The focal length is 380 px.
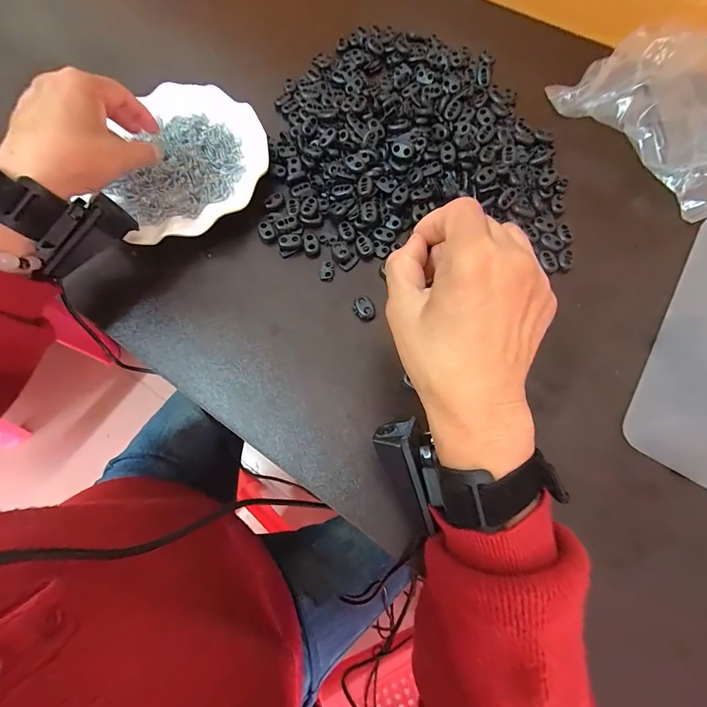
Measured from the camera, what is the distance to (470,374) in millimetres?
181

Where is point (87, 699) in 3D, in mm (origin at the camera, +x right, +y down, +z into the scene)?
(-119, 154, 169)

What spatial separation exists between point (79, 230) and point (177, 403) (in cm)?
32.1

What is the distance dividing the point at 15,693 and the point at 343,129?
433mm

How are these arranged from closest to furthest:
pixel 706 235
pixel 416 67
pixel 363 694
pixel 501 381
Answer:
1. pixel 501 381
2. pixel 706 235
3. pixel 416 67
4. pixel 363 694

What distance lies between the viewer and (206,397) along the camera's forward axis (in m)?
0.301

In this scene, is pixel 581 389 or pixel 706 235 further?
pixel 706 235

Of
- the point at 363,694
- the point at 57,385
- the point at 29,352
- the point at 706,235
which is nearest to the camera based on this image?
the point at 29,352

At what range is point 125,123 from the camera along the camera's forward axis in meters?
0.330

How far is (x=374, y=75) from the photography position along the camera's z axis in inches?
16.54

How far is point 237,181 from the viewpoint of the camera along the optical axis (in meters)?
0.354

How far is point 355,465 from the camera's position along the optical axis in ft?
0.922

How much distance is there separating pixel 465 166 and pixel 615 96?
0.538 ft

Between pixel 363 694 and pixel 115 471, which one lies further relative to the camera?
pixel 363 694

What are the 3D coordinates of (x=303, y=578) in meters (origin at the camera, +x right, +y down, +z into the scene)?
(-0.057, 0.258, 0.433)

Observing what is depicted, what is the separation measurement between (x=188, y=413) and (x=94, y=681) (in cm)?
39.0

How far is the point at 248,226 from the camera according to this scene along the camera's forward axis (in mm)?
351

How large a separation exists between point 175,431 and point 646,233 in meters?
0.581

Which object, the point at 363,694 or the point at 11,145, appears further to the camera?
the point at 363,694

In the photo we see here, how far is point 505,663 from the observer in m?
0.188

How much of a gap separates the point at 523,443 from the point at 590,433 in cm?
13.5

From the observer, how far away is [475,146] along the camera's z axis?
0.358 metres

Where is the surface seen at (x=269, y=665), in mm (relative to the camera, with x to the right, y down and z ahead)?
(-62, 230, 280)
